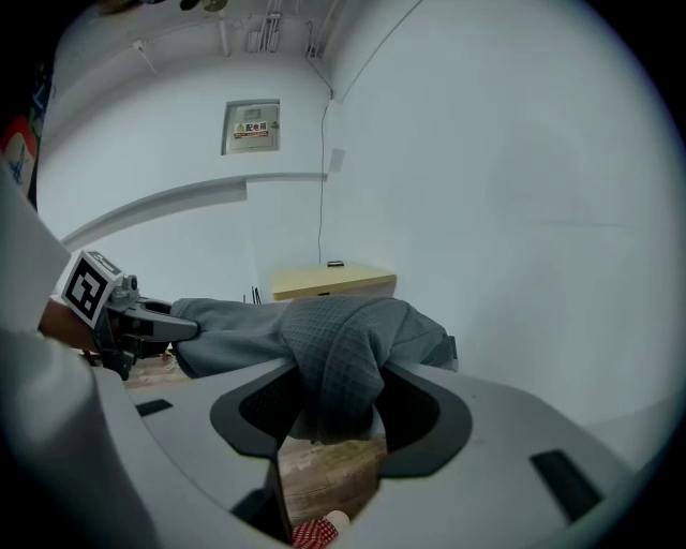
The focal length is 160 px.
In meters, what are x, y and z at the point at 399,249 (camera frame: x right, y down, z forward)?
(0.282, -0.124, 0.770)

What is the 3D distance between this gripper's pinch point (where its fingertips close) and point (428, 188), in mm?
685

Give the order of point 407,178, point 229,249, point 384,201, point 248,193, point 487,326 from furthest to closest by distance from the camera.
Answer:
point 229,249 → point 248,193 → point 384,201 → point 407,178 → point 487,326

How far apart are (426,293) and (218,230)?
1.52 meters

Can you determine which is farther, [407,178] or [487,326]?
[407,178]

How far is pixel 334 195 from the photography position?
4.205 feet

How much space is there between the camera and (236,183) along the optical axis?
3.529 feet

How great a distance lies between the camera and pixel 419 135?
1.649 ft

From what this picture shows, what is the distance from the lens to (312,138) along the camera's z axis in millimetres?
1093

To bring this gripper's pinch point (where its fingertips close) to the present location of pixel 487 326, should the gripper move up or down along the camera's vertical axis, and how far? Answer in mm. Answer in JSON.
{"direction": "down", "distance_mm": 116}

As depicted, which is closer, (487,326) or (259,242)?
(487,326)

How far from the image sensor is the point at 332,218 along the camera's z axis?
134.6 cm

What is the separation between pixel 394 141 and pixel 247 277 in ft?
4.63

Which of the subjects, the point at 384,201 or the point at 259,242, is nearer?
the point at 384,201

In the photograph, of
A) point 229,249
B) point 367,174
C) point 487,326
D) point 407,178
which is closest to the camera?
point 487,326

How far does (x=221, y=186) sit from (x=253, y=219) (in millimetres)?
428

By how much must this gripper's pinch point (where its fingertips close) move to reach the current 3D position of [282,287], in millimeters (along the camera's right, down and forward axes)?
(-241, 3, 531)

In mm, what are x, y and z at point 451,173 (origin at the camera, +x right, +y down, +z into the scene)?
(379, -351, 441)

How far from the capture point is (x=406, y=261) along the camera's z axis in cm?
73.2

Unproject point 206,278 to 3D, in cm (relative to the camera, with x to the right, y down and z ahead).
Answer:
(-115.4, 3.3, 112.5)

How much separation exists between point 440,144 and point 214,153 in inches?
57.40

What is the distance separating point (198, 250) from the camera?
3.496 ft

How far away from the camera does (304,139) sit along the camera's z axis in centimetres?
107.5

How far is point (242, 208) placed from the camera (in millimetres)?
1141

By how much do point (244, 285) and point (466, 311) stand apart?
150.1 cm

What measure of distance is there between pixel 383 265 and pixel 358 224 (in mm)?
355

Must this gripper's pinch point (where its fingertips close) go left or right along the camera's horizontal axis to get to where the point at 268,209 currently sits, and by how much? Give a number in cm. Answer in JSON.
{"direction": "left", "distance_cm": 57.3}
